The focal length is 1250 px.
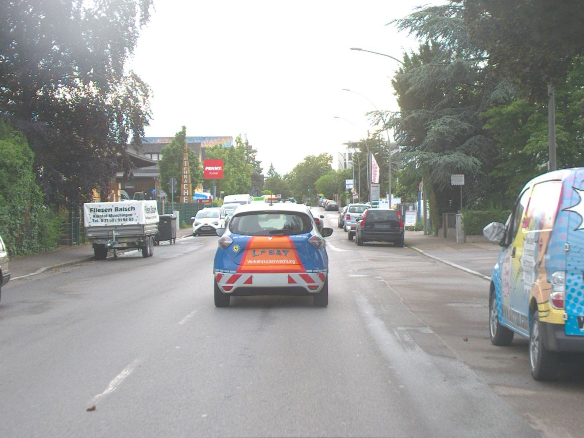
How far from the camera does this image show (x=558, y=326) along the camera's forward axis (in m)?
10.2

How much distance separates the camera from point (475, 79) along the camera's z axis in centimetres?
5121

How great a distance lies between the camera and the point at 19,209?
36.6 metres

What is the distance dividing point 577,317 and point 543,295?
0.74m

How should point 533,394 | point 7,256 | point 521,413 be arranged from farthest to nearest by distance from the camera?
point 7,256 > point 533,394 > point 521,413

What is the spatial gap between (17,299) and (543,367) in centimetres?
1234

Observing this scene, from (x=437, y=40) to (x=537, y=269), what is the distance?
4615 centimetres

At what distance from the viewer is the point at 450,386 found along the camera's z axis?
1039cm

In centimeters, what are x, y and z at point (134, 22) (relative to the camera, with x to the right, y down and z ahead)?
(-582, -721, 4613)

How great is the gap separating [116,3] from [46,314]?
2956cm

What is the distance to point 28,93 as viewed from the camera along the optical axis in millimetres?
45804

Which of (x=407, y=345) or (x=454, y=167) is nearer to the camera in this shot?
(x=407, y=345)

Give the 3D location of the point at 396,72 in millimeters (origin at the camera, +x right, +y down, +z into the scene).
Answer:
(4681, -6485, 55847)

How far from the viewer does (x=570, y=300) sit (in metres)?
10.1

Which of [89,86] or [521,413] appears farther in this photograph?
[89,86]

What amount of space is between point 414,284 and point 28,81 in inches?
1232

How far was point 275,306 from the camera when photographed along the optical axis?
18.0 m

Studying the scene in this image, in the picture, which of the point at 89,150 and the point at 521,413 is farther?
the point at 89,150

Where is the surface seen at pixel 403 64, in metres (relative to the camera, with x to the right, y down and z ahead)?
(5.02, -6.90, 56.00)

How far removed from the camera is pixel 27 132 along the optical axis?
38599 millimetres

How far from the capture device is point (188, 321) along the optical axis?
52.3ft

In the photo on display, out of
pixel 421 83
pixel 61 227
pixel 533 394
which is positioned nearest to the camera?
pixel 533 394

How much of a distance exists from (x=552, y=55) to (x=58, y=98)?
88.2ft
